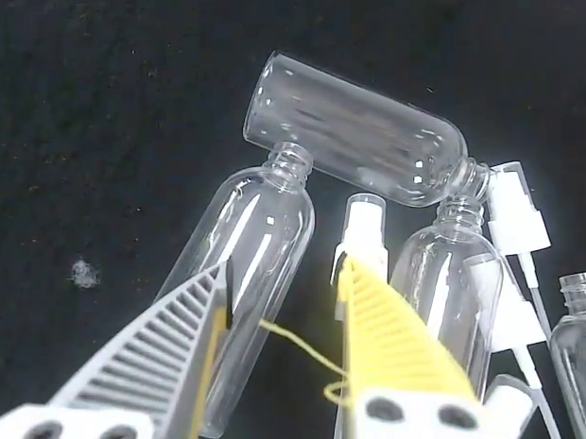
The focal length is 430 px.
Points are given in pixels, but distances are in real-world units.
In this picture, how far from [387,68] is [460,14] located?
69mm

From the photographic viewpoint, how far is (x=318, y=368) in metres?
0.178

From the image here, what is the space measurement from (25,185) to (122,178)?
1.56 inches

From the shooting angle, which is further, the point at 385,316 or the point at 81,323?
the point at 81,323

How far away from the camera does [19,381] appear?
0.156 m

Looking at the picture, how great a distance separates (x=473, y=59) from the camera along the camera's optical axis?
25.2 centimetres

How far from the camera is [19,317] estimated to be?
16.3 cm

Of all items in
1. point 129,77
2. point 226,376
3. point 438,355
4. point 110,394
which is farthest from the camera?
point 129,77

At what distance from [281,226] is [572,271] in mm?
151

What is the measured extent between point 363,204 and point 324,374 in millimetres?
73

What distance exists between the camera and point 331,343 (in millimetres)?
183

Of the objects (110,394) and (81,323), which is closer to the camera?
(110,394)

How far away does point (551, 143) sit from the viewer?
24.0cm

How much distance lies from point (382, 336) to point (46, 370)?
129 mm

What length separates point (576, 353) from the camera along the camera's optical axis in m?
0.180

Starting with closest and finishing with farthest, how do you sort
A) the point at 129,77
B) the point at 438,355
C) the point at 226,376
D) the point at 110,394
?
the point at 110,394, the point at 438,355, the point at 226,376, the point at 129,77

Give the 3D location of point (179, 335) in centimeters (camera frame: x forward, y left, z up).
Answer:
(9.5, 2.5, -2.6)

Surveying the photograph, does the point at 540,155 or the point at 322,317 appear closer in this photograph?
the point at 322,317

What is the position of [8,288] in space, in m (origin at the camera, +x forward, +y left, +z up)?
(0.166, 0.112, -0.027)

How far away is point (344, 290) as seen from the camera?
0.414 feet

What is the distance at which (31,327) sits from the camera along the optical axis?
163 mm

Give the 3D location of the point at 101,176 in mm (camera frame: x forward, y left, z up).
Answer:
(188, 85, 19)

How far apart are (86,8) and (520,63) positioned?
0.801 ft
